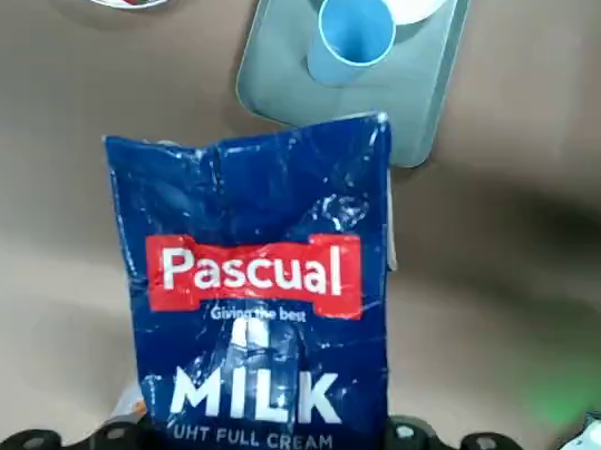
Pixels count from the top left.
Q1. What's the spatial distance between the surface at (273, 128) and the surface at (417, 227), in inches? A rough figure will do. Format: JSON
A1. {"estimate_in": 9}

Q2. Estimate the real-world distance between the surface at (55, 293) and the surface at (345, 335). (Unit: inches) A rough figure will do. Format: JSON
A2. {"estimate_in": 18}

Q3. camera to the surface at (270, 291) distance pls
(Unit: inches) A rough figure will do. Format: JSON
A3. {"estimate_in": 4}

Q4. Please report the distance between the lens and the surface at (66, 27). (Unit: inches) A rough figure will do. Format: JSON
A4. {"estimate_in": 19}

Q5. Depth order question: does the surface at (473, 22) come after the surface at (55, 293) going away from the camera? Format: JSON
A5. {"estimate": true}

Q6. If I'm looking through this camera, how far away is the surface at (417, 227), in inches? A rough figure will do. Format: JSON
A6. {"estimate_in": 22}

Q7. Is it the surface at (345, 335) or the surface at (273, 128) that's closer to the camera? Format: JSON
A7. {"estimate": "surface at (345, 335)"}

